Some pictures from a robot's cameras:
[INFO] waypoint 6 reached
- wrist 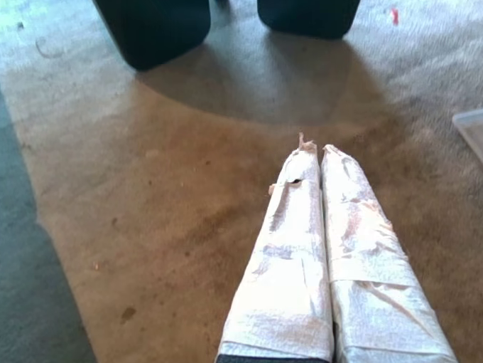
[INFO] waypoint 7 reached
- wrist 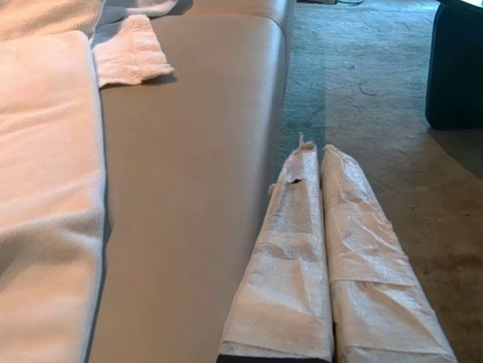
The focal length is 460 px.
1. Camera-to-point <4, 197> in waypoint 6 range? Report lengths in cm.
92.5 centimeters.
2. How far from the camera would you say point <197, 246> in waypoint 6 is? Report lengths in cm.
83.5 centimeters.
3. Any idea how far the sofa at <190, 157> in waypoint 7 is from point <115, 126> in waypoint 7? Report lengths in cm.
10.1 centimeters.
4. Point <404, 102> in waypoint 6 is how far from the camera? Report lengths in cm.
103.7 centimeters.
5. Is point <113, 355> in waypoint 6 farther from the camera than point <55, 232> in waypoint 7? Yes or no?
Yes.
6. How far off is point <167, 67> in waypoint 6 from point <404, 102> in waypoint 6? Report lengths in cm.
57.9 centimeters.
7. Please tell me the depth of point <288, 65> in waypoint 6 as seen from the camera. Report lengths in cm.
113.2 centimeters.
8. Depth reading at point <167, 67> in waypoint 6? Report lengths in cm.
114.8 centimeters.
